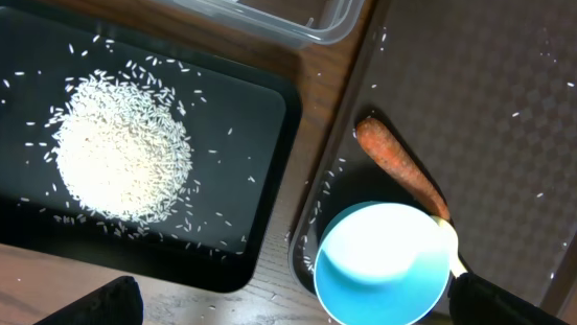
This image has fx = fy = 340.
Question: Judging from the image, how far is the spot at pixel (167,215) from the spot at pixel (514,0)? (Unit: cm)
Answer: 36.9 centimetres

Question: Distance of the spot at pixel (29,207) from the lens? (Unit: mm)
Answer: 300 millimetres

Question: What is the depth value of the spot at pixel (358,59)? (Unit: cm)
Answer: 30.1 centimetres

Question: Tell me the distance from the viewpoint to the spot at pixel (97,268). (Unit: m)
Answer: 0.316 metres

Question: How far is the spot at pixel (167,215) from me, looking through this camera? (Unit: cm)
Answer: 30.9 centimetres

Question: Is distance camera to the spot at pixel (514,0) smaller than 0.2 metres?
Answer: No

